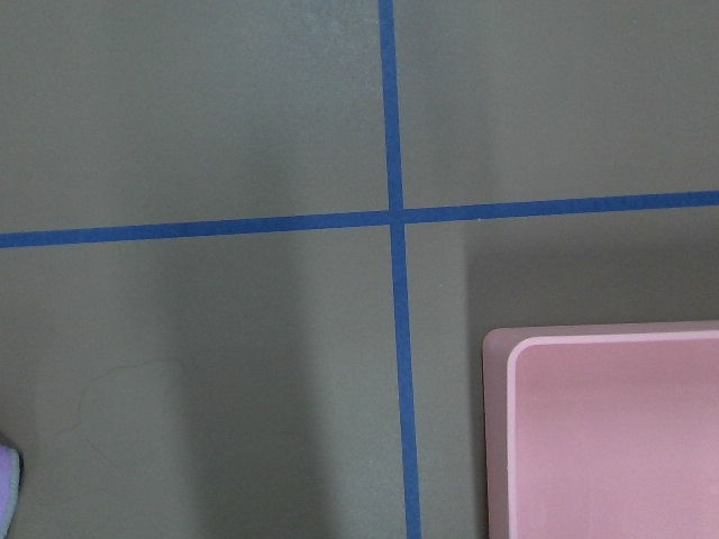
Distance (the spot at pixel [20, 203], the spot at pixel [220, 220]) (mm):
141
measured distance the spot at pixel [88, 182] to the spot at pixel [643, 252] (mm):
384
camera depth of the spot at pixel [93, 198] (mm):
360
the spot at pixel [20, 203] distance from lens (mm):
361
